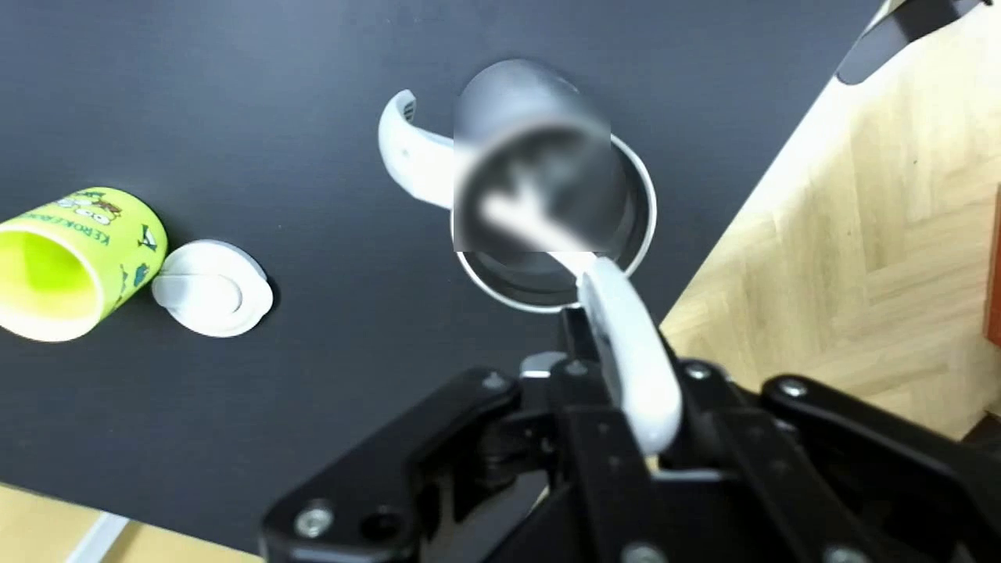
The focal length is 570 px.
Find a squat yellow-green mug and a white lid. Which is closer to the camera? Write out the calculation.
Squat yellow-green mug: pixel (84, 245), depth ≈ 38.3 cm
White lid: pixel (209, 284), depth ≈ 47.2 cm
Depths: 38.3 < 47.2
Answer: squat yellow-green mug
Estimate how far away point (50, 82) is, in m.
0.416
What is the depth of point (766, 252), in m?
1.312
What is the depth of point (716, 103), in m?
0.443
